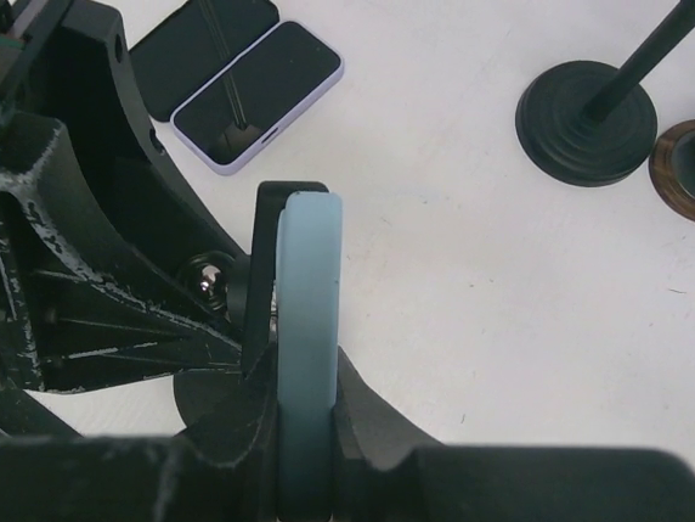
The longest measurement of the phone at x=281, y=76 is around 5.8 in.
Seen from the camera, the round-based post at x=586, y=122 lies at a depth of 15.1 in.
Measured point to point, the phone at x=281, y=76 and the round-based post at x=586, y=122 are 10.1 in apart.
